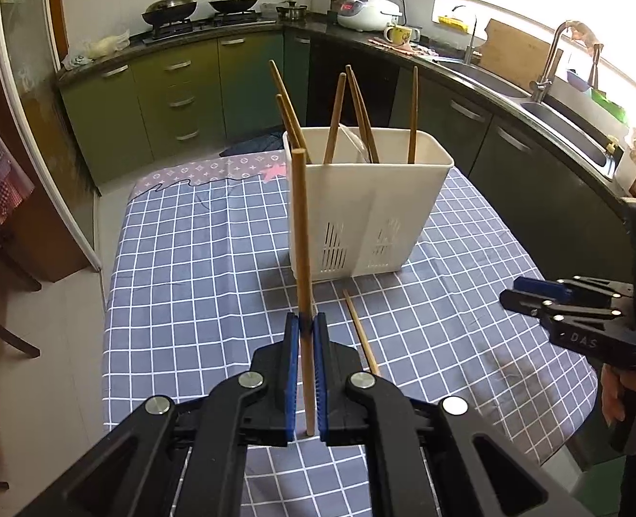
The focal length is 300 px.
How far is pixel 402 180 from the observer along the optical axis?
9.10 inches

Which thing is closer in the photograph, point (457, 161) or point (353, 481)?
point (353, 481)

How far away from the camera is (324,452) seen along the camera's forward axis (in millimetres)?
220

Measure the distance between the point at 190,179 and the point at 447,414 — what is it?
47.5 centimetres

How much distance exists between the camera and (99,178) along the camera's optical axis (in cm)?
134.0

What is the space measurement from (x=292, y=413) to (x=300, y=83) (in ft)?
5.617

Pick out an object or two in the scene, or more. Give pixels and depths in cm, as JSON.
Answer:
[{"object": "white utensil holder", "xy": [369, 204], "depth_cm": 24.9}]

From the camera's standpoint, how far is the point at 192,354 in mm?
267

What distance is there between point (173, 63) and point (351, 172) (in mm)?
1516

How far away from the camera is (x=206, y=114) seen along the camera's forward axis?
58.44 inches

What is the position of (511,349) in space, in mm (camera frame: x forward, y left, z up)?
(291, -235, -111)

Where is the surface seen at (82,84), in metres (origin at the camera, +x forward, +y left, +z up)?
(0.907, 1.143, 0.848)

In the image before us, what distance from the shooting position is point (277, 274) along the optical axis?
0.337 meters

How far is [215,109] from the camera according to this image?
4.902 feet

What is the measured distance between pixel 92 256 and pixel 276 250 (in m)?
1.176

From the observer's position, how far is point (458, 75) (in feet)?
2.513

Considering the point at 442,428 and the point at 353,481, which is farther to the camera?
the point at 353,481

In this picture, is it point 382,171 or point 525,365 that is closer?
point 382,171
